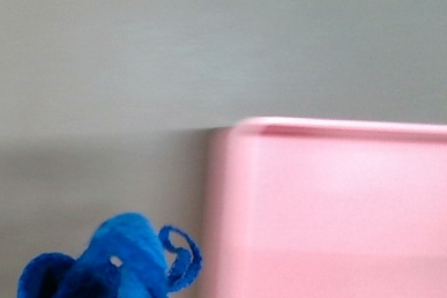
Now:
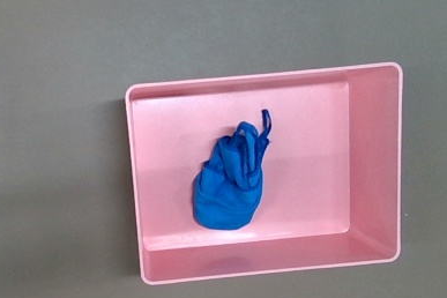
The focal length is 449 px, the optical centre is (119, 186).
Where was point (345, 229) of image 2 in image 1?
out of view
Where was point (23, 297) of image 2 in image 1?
out of view
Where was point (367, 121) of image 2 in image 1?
out of view
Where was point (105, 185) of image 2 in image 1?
hidden
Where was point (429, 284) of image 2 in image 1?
out of view
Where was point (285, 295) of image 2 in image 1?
out of view
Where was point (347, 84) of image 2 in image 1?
out of view
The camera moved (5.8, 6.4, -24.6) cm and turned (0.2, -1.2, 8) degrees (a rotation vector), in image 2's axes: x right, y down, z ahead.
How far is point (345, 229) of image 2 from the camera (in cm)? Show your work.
Same point in image 1: out of view, so can't triangulate
Depth ≈ 64.2 cm
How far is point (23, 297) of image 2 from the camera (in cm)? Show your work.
Same point in image 1: out of view, so can't triangulate
Depth ≈ 65.4 cm
